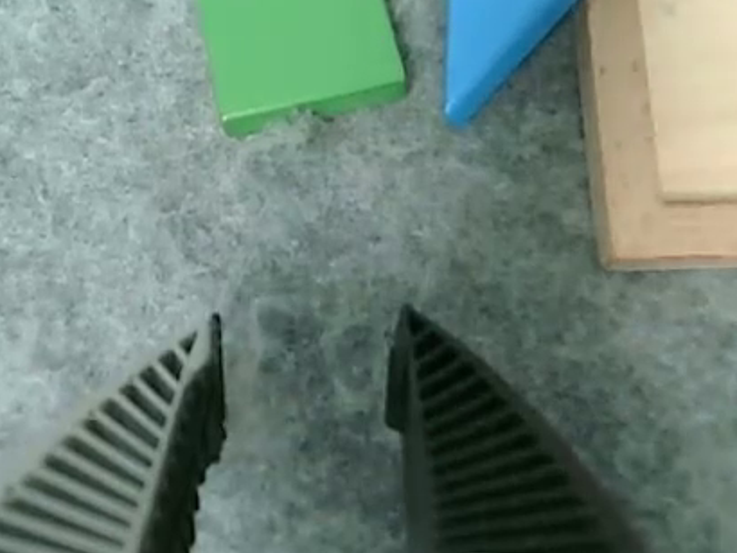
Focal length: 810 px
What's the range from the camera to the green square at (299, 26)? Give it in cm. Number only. 15.2
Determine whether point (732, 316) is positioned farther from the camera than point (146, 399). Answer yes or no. yes
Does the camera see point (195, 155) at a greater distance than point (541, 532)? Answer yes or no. yes
